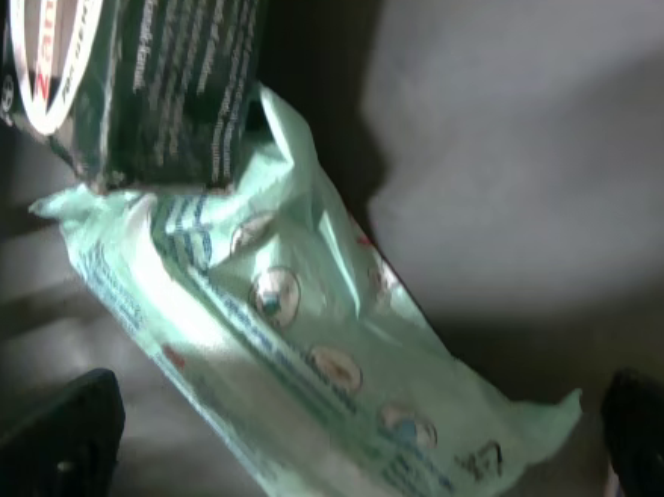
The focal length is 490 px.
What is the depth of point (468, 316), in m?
0.126
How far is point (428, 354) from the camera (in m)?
0.116
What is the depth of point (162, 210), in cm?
9.4
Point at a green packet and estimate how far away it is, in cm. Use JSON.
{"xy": [241, 278], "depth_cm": 9.7}
